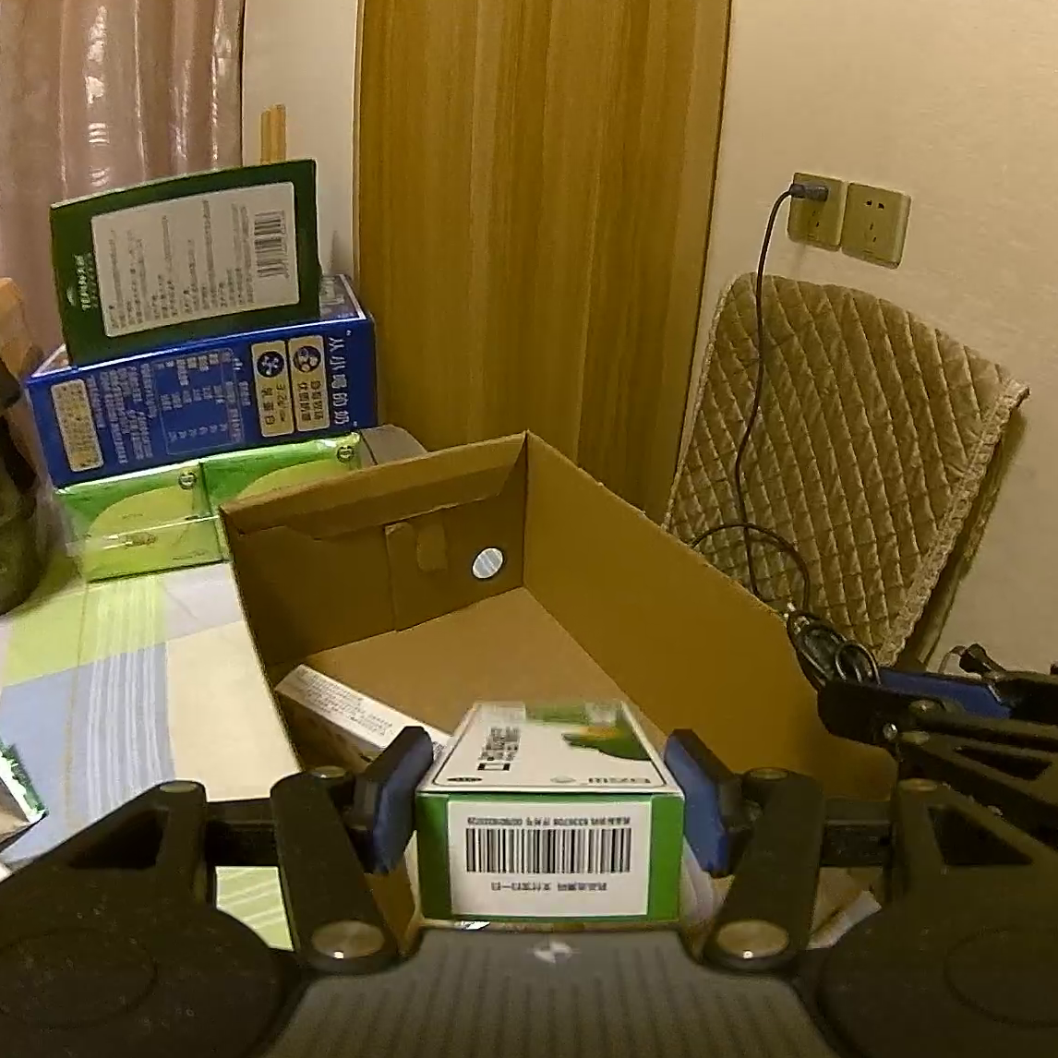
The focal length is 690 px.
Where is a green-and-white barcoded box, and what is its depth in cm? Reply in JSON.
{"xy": [552, 811], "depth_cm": 11.4}
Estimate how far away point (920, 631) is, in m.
0.733
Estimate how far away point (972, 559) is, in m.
0.683
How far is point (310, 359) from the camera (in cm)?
47.5
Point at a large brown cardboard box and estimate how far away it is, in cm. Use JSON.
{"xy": [357, 573], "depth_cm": 43.6}
